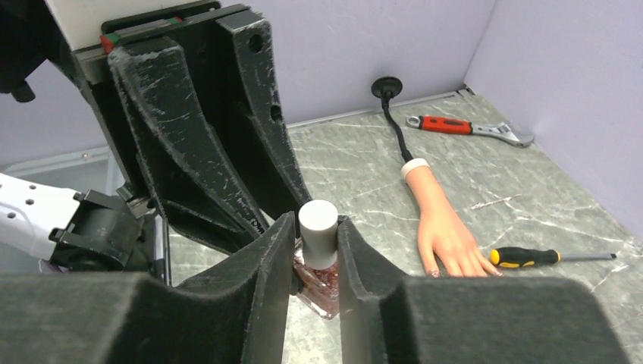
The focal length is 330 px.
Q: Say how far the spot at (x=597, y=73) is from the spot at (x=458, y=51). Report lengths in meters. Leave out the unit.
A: 0.290
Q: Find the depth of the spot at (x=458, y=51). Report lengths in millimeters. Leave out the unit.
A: 756
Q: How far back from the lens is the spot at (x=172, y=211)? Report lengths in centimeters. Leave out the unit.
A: 15.6
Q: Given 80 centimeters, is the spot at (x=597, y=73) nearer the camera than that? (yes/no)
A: yes
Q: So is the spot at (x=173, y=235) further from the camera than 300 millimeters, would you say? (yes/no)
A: yes
